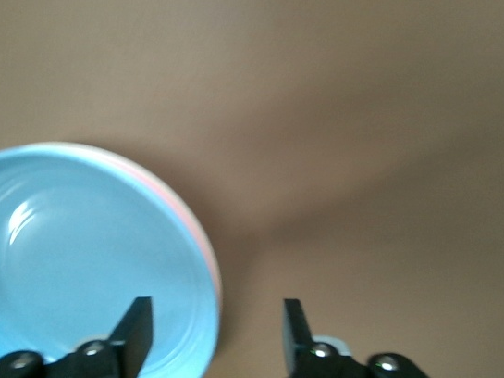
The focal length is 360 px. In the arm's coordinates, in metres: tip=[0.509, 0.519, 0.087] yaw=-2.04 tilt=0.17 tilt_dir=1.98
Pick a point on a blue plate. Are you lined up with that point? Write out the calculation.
Blue plate: pixel (63, 232)
Where the gripper would land: (240, 241)
Offset right in the picture ~ -0.122 m
Offset up in the picture ~ 0.010 m
Picture right, in the arm's axes = (cos(yaw), sin(yaw)) = (cos(-2.04), sin(-2.04)) = (-0.452, -0.892)
Picture up, in the arm's axes = (-sin(yaw), cos(yaw)) = (0.892, -0.452)
Move = offset right * picture right + offset up * picture up = -0.122 * (-0.452, -0.892) + 0.010 * (0.892, -0.452) = (0.064, 0.104) m
New position = tip + move = (0.509, 0.519) + (0.064, 0.104) = (0.573, 0.623) m
Length of the move = sqrt(0.064**2 + 0.104**2) = 0.122 m
Lined up (within 0.02 m)? 0.122 >= 0.02, so no
